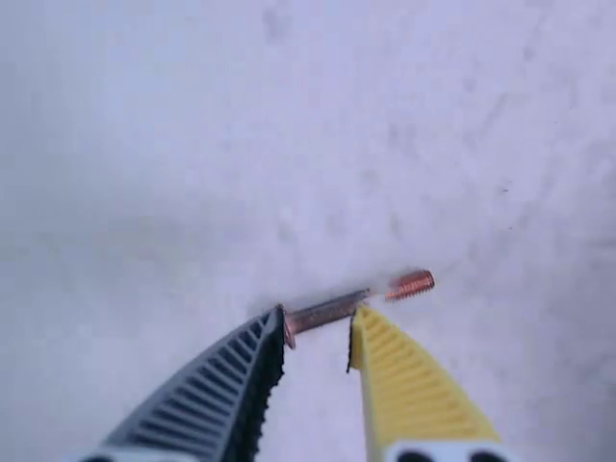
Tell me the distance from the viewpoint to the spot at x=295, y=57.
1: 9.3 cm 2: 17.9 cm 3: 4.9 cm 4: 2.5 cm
2: 17.9 cm
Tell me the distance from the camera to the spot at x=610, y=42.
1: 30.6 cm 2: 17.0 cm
2: 17.0 cm
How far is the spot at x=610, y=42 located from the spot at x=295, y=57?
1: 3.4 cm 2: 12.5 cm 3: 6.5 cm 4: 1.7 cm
2: 12.5 cm
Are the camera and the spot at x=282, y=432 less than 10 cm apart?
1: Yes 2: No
2: No
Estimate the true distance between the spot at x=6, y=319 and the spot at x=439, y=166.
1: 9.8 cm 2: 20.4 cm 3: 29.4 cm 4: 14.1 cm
2: 20.4 cm
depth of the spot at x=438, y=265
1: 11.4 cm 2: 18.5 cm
2: 18.5 cm
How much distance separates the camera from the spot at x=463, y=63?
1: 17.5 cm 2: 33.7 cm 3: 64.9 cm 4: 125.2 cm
1: 17.5 cm
